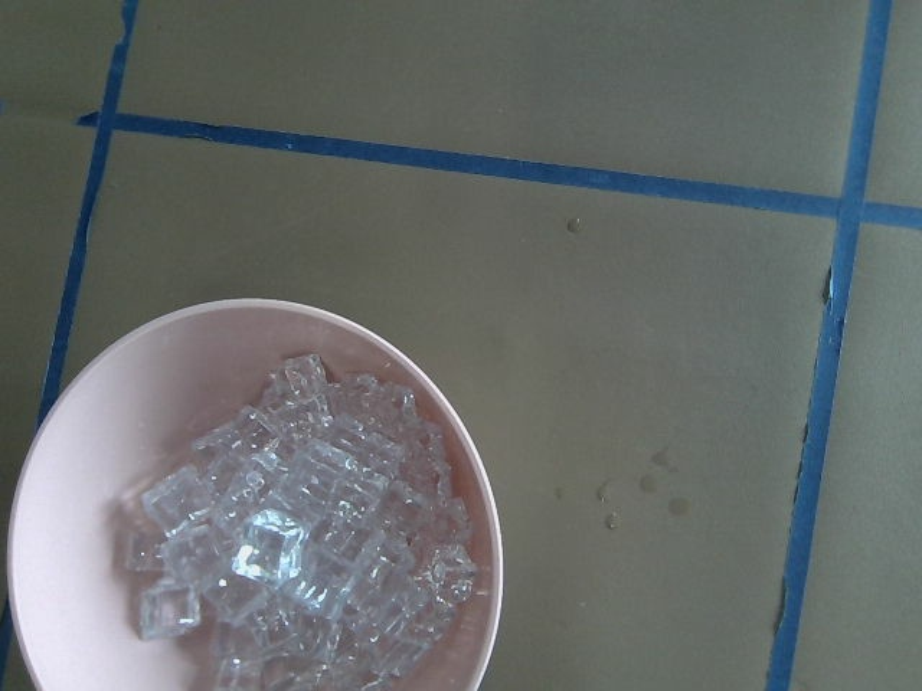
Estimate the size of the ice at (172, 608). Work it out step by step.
Physical size ≈ 2.8 cm
Edges: (140, 608), (199, 608)
Size in pixels = 199 - 140 = 59 px
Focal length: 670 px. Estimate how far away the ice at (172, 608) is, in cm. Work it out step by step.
Distance = focal length · physical size / size in pixels = 670 · 2.8 / 59 = 31.8 cm
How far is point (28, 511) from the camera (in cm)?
27.6
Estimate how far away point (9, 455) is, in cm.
37.8
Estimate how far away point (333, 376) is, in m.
0.320
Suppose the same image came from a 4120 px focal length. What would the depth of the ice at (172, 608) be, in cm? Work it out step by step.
Distance = focal length · physical size / size in pixels = 4120 · 2.8 / 59 = 195.5 cm
